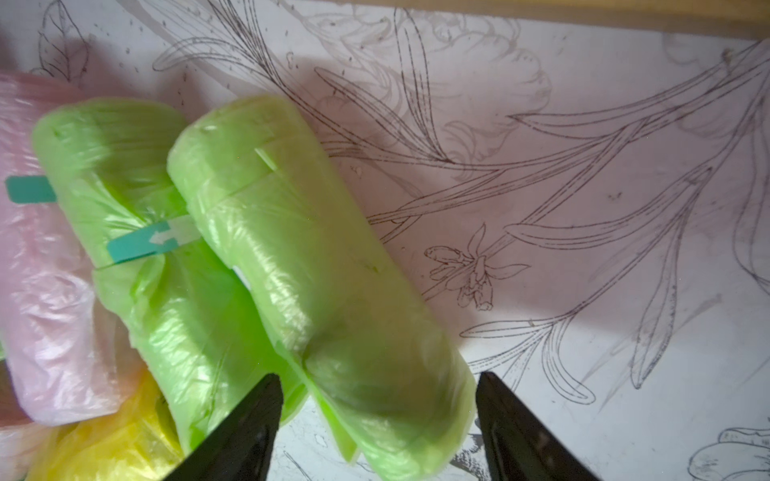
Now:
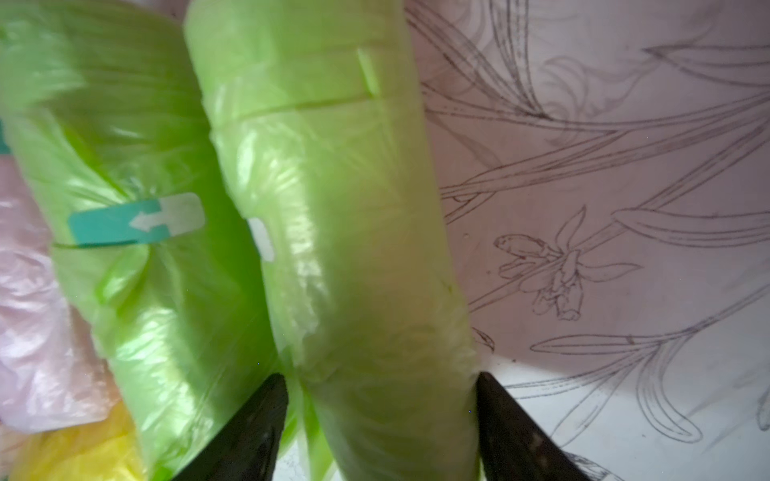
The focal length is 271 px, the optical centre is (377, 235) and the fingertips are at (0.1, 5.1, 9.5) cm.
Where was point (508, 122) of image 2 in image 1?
[424, 165]
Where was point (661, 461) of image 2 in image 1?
[570, 422]
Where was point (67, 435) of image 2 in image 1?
[81, 432]
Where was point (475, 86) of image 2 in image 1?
[400, 141]
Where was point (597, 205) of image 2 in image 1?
[493, 222]
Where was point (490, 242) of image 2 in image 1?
[421, 252]
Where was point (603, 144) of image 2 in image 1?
[490, 179]
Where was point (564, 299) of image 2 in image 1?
[479, 293]
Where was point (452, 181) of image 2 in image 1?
[389, 209]
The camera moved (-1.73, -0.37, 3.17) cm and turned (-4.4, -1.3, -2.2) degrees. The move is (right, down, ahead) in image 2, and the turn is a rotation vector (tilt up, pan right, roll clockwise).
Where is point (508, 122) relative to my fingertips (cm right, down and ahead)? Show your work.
Match in image 1: (424, 165)
Lens distortion: small
Corrected for the turn = (424, 165) rotated by (4.4, 1.3, 2.2) degrees = (435, 144)
Parallax in x = 435 - 508 = -73 px
Pixels from centre = 435 - 377 = 58 px
Depth = (focal length × move right - pixels from centre × move ahead) / parallax = (271 × (-1.73) - 58 × 3.17) / (-73) = (-468.83 - 183.86) / (-73) = -652.69 / (-73) = 8.9 cm
Right of the camera ≈ 4.3 cm
Down from the camera ≈ -3.5 cm
Offset = (right, down, depth) - fingertips = (4.3, -3.5, 8.9) - (0.1, 5.1, 9.5) = (4.2, -8.6, -0.6) cm
Is that point where the fingertips would close? no
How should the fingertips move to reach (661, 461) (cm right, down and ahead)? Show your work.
Match in image 1: (570, 422)
Lens distortion: small
Corrected for the turn = (570, 422) rotated by (4.4, 1.3, 2.2) degrees = (563, 402)
Parallax in x = 563 - 661 = -98 px
Pixels from centre = 563 - 377 = 186 px
Depth = (focal length × move right - pixels from centre × move ahead) / parallax = (271 × (-1.73) - 186 × 3.17) / (-98) = (-468.83 - 589.62) / (-98) = -1058.45 / (-98) = 10.8 cm
Right of the camera ≈ 11.4 cm
Down from the camera ≈ 8.4 cm
Offset = (right, down, depth) - fingertips = (11.4, 8.4, 10.8) - (0.1, 5.1, 9.5) = (11.3, 3.3, 1.3) cm
Is that point where the fingertips would close? no
